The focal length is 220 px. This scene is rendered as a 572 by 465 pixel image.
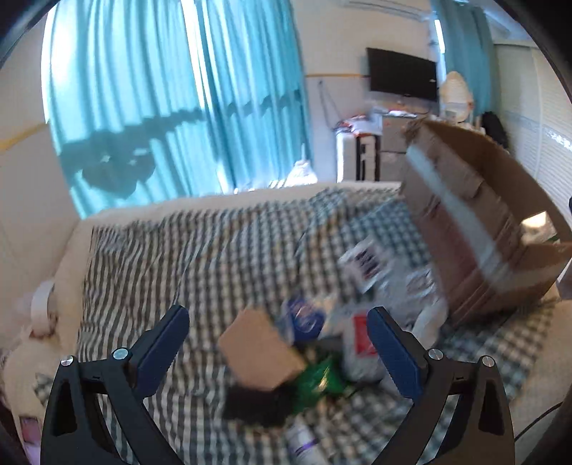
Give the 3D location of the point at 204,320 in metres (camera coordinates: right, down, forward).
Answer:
(-0.105, 0.109, 0.296)

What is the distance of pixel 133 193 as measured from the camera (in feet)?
2.941

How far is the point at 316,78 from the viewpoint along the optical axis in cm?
147.9

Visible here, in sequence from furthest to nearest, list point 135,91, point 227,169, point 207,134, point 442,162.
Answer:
point 227,169
point 207,134
point 135,91
point 442,162

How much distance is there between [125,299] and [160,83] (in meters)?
1.413

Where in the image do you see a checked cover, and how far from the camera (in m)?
[186, 258], 0.366 m

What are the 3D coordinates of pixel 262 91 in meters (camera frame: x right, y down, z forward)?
(-0.127, -1.406, 1.653)

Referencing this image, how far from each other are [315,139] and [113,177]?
65.22 inches

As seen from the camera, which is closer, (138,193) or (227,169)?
(138,193)

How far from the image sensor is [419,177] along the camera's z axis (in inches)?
10.45

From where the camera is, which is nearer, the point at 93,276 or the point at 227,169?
the point at 93,276

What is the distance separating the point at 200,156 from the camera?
171.1cm

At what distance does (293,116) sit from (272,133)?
0.881ft

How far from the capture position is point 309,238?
331 millimetres

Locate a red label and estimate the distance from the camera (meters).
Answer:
[361,343], 0.208 meters

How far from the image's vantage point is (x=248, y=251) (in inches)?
13.80

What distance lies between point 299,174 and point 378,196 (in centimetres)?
125.4

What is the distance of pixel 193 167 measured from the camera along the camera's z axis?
5.248 feet

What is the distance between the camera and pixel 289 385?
21.5cm
